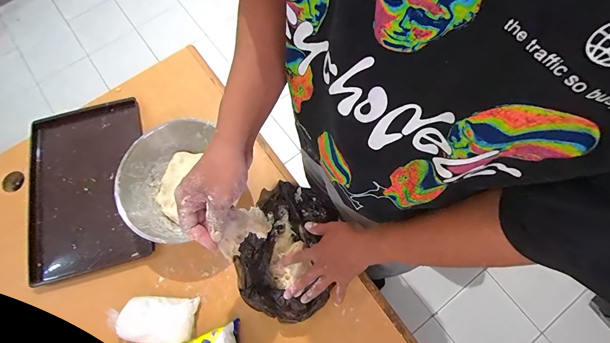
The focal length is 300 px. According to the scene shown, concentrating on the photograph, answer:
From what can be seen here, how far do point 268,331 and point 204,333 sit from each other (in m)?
0.115

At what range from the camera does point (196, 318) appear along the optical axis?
557mm

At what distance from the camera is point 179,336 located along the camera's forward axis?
1.749 ft

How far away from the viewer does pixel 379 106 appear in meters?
0.258

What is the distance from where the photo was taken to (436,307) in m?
1.196

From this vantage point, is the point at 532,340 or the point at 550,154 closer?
the point at 550,154

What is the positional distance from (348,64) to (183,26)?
1.915 meters

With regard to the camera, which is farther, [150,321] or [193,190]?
[150,321]

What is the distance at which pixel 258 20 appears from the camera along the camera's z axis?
1.103ft

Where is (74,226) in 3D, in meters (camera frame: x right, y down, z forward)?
(-0.474, 0.114, 0.609)

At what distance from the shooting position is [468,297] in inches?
47.49

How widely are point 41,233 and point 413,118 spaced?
0.738m

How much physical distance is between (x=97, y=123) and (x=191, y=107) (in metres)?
0.206

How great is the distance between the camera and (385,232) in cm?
40.2

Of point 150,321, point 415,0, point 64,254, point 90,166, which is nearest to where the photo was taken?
point 415,0

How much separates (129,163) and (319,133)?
412 millimetres

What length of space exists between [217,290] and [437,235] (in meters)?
0.428

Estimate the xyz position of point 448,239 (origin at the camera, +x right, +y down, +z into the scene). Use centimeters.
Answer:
(16.2, 7.7, 33.4)

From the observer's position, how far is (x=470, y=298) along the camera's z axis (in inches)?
47.46

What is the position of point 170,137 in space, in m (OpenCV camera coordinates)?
(-0.274, -0.069, 0.603)

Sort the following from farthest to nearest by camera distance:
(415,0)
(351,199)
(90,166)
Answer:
(90,166) → (351,199) → (415,0)

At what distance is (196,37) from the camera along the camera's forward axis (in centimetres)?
184.8

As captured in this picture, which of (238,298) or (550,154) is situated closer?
(550,154)
